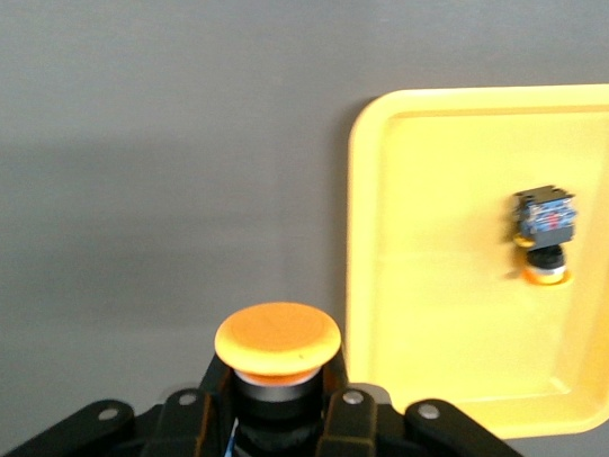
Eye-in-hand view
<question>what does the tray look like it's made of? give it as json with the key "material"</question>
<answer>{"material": "plastic"}</answer>
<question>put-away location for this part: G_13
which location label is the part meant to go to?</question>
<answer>location G_13</answer>
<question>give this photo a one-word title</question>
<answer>buttons</answer>
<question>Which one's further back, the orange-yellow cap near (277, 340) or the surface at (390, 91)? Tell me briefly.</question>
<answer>the surface at (390, 91)</answer>
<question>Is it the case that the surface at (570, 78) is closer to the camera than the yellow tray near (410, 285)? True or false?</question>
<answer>True.</answer>
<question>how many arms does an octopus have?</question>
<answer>an octopus has eight arms.</answer>
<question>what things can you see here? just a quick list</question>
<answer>tray, two push buttons, black gripper, grey surface</answer>
